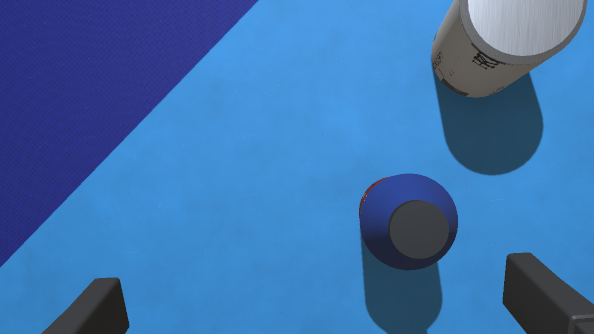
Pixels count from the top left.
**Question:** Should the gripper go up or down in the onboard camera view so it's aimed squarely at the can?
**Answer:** up

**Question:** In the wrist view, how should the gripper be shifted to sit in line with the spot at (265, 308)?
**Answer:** left 39mm, then down 152mm

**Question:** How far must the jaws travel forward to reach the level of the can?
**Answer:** about 169mm

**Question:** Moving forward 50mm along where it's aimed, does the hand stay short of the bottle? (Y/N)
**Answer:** Y

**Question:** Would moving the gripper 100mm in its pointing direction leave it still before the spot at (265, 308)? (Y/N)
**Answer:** Y

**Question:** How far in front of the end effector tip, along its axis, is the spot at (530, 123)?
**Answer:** about 255mm

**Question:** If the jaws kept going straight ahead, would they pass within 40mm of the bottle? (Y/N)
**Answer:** N

